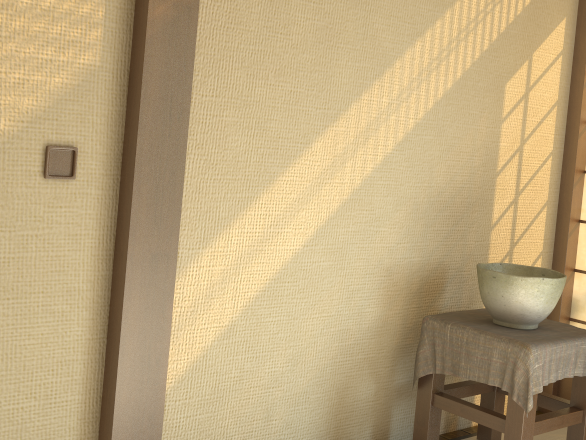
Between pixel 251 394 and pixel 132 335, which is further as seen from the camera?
pixel 251 394

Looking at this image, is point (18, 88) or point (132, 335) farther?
point (132, 335)

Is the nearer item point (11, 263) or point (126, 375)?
point (11, 263)

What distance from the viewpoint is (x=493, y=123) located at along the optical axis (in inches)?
159

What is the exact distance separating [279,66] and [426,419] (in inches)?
61.8

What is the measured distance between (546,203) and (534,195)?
117 mm

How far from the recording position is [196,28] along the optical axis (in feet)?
9.31

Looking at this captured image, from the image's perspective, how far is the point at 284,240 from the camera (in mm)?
3311

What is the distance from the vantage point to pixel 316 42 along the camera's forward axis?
10.8 ft

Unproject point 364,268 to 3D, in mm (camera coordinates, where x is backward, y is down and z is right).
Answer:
(-3612, 195, 290)

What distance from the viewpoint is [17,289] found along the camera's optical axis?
8.73 ft

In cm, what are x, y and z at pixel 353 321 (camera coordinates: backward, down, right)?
(-361, 41, 24)

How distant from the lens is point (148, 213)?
282cm

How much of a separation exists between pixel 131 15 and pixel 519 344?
6.02ft

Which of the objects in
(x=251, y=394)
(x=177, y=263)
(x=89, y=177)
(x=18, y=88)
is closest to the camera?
(x=18, y=88)

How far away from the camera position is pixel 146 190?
9.21ft

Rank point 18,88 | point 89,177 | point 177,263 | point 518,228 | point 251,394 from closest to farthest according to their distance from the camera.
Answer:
point 18,88
point 89,177
point 177,263
point 251,394
point 518,228

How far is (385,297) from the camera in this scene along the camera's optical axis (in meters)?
3.72

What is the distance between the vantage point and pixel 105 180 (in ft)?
9.17

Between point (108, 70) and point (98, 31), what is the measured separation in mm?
124

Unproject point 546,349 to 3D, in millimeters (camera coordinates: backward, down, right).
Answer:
(-3346, 481, 946)

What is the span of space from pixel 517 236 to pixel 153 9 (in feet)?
7.50

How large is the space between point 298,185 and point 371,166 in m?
0.39
